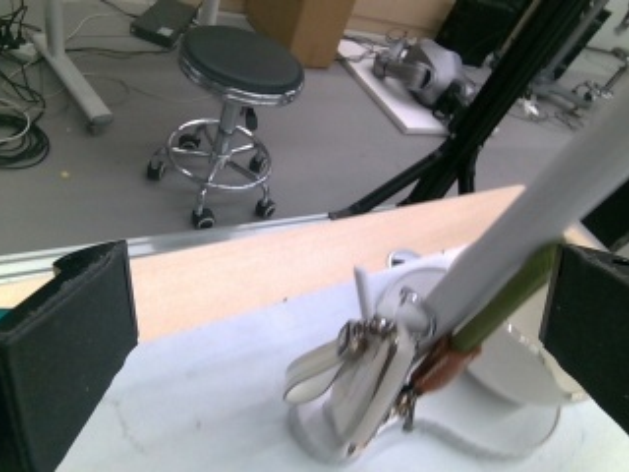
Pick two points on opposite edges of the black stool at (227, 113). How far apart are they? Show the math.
True size: about 52.8 cm
Opposite edges: (202, 226), (246, 33)
Apparent size = sqrt((246 - 202)^2 + (226 - 33)^2) = 198 px
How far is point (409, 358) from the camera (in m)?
0.194
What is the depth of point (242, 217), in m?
1.297
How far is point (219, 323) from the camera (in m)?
0.315
